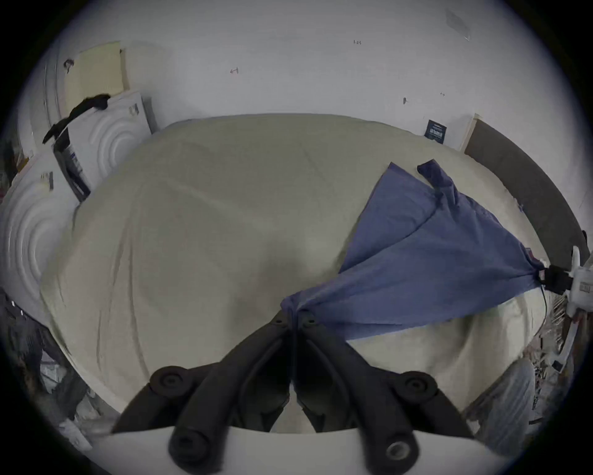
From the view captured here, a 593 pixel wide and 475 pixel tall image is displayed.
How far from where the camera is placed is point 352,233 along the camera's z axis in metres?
0.225

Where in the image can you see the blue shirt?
(426, 256)

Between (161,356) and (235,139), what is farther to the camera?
(235,139)

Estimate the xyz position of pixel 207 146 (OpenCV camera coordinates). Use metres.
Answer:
(-0.223, -0.230, 0.362)

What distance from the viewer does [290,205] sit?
0.246 metres

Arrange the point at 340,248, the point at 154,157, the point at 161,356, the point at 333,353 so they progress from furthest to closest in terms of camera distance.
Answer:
the point at 154,157
the point at 340,248
the point at 161,356
the point at 333,353

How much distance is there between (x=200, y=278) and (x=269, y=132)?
42.2cm

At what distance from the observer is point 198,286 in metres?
0.166

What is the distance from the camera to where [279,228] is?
22.0 centimetres

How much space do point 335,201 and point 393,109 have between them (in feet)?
3.466

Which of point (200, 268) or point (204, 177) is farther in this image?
point (204, 177)

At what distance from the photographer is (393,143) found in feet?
1.626

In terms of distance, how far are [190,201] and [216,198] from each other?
0.145 ft

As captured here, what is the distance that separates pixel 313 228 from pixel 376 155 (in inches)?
12.73

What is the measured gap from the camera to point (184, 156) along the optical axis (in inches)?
13.14

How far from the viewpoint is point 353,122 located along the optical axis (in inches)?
23.75

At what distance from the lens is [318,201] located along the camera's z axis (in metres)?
0.256

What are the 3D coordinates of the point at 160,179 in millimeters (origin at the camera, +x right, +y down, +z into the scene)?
(-277, -119, 274)
